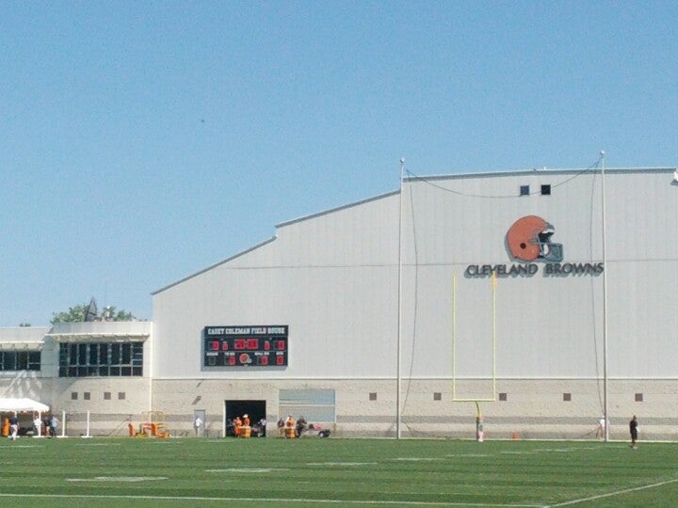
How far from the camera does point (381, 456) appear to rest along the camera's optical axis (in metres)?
44.2

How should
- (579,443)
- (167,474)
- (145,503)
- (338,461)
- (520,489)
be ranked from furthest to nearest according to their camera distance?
(579,443) > (338,461) > (167,474) > (520,489) > (145,503)

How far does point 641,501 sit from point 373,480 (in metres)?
7.02

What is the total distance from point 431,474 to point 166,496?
31.2 ft

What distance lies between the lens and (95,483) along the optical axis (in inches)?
1103

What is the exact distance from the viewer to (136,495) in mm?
24281

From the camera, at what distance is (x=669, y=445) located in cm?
6700

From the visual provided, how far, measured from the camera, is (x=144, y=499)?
2333cm

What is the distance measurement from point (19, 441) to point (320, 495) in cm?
5030

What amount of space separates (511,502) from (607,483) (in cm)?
698

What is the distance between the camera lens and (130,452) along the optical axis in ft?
165

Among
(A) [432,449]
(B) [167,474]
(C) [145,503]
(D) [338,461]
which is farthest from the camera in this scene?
(A) [432,449]

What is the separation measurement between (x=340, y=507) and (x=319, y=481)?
719cm

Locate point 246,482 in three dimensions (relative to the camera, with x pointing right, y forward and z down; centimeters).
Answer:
(-191, 2844, 471)

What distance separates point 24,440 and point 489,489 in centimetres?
5217

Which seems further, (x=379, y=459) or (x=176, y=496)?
(x=379, y=459)

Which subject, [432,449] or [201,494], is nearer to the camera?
[201,494]

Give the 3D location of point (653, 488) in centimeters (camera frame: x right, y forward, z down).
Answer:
(636, 2789, 475)

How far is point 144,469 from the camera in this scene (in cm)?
3438

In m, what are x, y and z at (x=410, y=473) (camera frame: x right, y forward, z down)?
(1.67, 32.38, 5.17)

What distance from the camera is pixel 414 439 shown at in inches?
3113

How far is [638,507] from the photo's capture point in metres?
22.7

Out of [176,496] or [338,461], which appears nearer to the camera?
[176,496]
